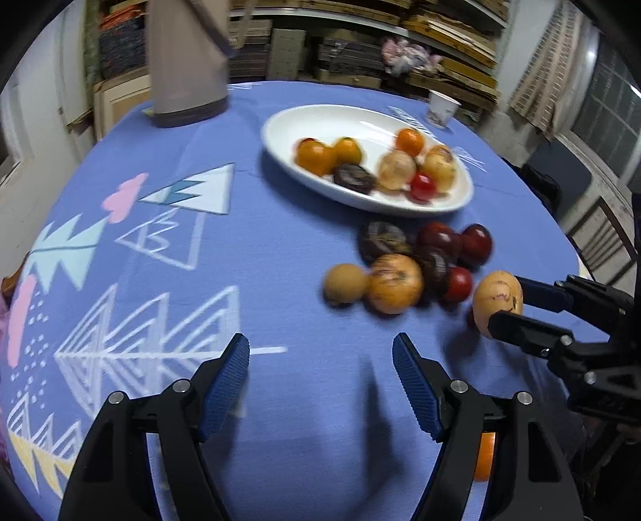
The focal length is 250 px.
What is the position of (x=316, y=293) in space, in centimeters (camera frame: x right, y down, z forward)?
(-0.4, 1.5, 17.3)

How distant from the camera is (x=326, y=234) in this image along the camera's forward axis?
207 millimetres

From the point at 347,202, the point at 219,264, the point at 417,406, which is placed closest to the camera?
the point at 417,406

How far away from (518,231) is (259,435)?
391 mm

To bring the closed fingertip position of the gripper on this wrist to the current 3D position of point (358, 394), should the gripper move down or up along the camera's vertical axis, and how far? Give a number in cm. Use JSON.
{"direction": "down", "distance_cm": 3.9}

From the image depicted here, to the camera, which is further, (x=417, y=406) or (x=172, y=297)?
(x=172, y=297)

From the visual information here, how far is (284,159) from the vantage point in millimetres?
200

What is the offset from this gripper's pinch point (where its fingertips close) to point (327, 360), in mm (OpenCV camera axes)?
(4, 19, 16)

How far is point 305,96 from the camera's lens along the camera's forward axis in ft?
1.445

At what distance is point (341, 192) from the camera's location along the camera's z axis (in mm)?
188

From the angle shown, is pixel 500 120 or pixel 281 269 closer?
pixel 281 269

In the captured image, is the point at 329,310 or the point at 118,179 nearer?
the point at 329,310

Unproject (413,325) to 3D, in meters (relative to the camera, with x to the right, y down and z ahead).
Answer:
(0.067, 0.038, 0.169)

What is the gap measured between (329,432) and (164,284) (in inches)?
5.99

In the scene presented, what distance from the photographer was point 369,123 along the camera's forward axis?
0.335m

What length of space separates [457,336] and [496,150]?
1.845 meters

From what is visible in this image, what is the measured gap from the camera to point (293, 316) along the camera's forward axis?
0.161 m

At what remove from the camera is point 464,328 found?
0.172 meters

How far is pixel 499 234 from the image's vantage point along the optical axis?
25.6 cm

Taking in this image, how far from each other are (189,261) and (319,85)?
60.2 centimetres

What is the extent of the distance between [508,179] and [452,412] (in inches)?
20.69

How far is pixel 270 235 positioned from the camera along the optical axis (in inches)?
7.80

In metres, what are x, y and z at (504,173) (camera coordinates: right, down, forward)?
(0.398, -0.217, 0.393)

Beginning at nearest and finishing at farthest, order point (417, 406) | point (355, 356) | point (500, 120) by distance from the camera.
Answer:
point (417, 406)
point (355, 356)
point (500, 120)

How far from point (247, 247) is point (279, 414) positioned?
0.124 m

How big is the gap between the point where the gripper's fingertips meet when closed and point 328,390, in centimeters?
3.6

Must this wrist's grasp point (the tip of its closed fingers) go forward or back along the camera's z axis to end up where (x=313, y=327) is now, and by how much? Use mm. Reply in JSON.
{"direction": "forward", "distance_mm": 28}
